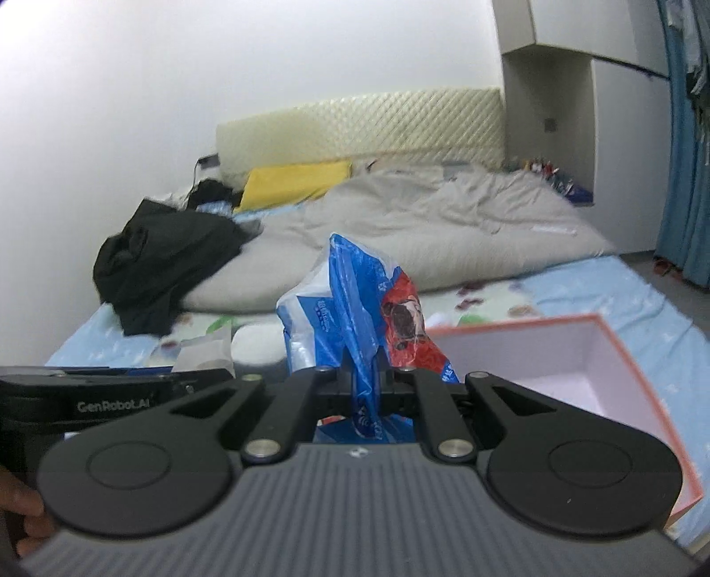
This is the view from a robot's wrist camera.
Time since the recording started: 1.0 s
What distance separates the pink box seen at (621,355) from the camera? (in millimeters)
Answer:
About 333 millimeters
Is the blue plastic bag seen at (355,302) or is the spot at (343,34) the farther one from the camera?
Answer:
The spot at (343,34)
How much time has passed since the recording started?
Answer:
1.0 s
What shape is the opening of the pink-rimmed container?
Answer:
Rectangular
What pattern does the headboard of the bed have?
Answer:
A quilted diamond pattern
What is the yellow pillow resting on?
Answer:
The yellow pillow is on the bed, against the headboard.
